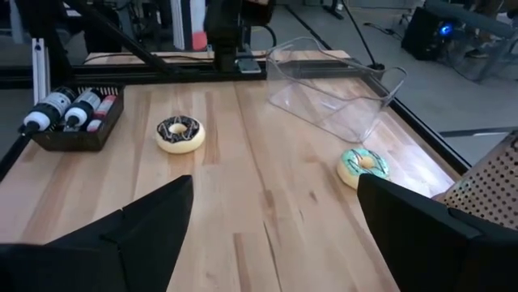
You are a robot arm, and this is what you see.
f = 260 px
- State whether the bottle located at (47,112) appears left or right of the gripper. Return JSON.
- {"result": "left"}
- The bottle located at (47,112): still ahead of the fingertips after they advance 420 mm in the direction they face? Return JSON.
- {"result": false}
